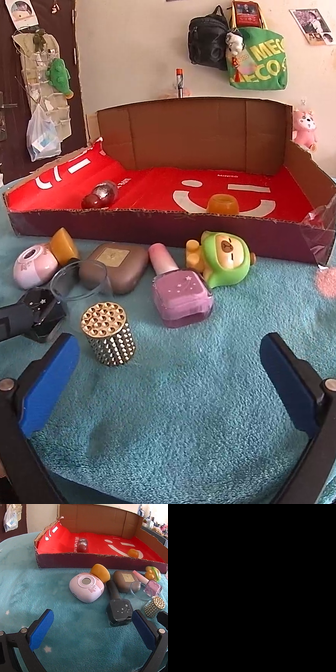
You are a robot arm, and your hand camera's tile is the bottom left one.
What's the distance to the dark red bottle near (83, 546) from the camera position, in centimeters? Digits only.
22.4
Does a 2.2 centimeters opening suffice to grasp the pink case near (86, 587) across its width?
Nope
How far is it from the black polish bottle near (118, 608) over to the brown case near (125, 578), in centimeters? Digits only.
6.8
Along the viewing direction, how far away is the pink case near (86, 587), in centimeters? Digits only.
13.4
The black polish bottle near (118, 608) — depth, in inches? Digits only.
4.7
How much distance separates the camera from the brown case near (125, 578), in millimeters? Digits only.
167
